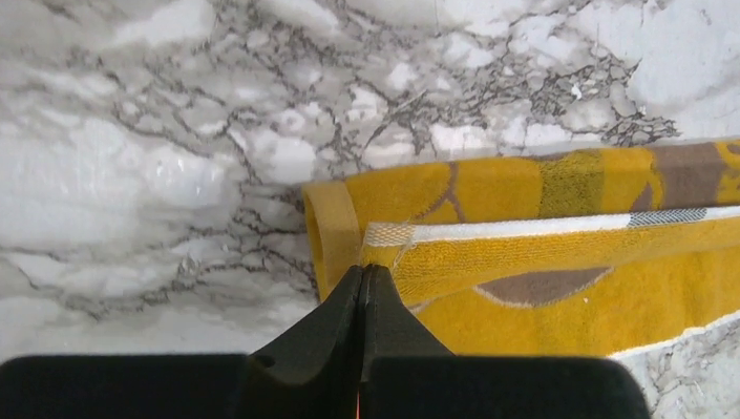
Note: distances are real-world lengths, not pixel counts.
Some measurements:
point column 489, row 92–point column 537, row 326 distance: 13.3 cm.
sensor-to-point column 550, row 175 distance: 24.6 cm.
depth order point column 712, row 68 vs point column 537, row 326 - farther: Point column 712, row 68.
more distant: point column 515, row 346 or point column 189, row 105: Point column 515, row 346.
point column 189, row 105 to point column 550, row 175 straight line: 18.4 cm.
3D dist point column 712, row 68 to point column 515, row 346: 23.7 cm.
